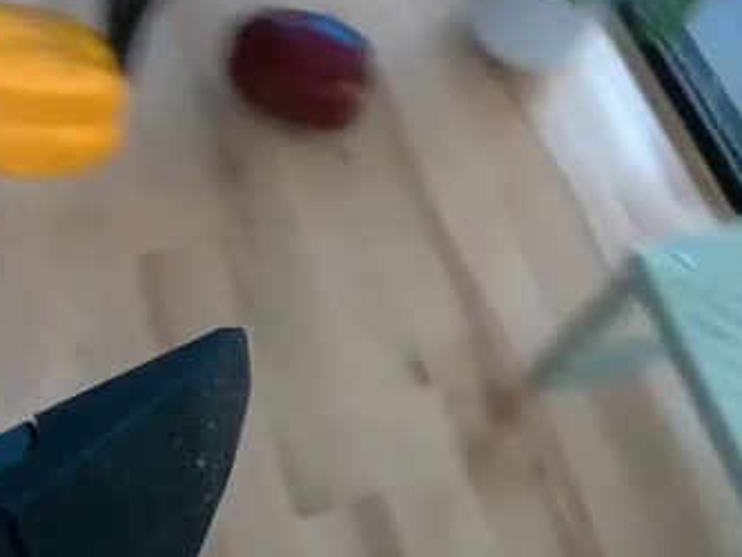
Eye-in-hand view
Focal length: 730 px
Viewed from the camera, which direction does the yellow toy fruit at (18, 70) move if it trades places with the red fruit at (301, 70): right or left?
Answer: right
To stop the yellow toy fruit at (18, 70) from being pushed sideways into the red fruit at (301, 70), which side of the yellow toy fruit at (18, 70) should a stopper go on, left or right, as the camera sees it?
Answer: right
